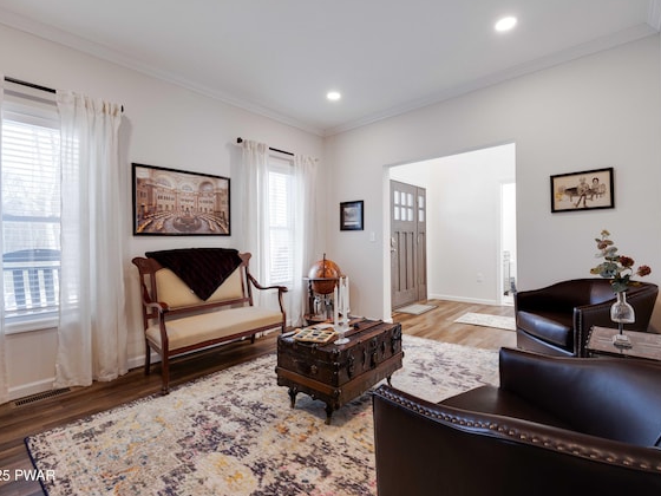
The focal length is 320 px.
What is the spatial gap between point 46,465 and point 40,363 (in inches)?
48.6

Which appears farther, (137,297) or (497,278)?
(497,278)

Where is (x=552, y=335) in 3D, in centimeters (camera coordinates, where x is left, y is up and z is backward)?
(-166, -65, -234)

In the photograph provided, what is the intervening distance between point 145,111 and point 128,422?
270cm

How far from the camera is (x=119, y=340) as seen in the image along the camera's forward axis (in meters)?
2.93

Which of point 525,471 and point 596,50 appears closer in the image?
point 525,471

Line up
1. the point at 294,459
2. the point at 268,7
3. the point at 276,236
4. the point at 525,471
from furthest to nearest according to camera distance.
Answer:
the point at 276,236 > the point at 268,7 > the point at 294,459 > the point at 525,471

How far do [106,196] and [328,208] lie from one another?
9.45 ft

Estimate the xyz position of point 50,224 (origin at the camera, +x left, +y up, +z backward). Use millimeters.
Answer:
(2224, 184, -2680)

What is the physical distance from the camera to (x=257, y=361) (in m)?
3.17

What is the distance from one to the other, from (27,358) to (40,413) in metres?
0.55

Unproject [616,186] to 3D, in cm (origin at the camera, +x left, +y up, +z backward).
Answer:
(-250, 54, -271)

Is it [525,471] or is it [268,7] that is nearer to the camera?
[525,471]

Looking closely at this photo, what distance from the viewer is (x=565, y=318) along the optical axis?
255 centimetres

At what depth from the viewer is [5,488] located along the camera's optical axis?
164 cm

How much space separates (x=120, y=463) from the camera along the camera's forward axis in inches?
69.2

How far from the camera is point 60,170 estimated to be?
8.76ft

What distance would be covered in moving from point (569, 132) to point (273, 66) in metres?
2.91

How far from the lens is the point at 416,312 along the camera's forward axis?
16.8 feet

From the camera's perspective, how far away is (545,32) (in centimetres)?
263

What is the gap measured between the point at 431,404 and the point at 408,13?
2.73m

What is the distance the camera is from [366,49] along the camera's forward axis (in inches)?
114

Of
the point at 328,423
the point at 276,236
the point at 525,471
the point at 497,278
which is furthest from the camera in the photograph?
the point at 497,278
